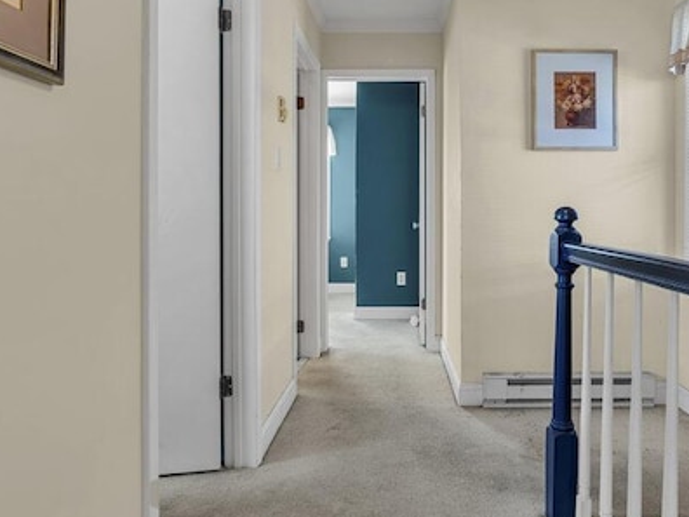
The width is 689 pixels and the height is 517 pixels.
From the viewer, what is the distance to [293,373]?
3087mm

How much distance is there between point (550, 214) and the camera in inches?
109

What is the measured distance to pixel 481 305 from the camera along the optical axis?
285 cm

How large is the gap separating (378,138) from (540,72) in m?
2.51

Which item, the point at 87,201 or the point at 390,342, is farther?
the point at 390,342

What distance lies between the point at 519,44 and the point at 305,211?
1871mm

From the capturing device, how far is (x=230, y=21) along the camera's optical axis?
6.88 feet

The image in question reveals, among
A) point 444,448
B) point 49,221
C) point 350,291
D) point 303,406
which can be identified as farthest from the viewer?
point 350,291

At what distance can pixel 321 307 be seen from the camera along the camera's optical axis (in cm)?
408

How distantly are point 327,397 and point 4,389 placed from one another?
2368 mm

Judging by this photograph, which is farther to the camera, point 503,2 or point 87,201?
point 503,2

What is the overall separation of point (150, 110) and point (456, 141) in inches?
79.5

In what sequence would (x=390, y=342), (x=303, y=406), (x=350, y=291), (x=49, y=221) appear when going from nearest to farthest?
(x=49, y=221) < (x=303, y=406) < (x=390, y=342) < (x=350, y=291)

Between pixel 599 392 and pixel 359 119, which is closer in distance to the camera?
pixel 599 392

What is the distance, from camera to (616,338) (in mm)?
2767

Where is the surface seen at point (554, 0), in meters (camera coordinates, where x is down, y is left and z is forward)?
(-1.43, -1.17, 2.66)

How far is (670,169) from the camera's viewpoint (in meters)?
2.66

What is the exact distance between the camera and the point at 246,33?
210 centimetres

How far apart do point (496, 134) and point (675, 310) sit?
76.4 inches

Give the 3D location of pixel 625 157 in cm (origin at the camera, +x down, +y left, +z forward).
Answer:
(-56, -157, 268)

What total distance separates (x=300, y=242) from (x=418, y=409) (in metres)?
1.51

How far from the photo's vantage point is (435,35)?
3.80 m

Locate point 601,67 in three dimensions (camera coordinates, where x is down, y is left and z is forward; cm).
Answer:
(-106, -143, 265)
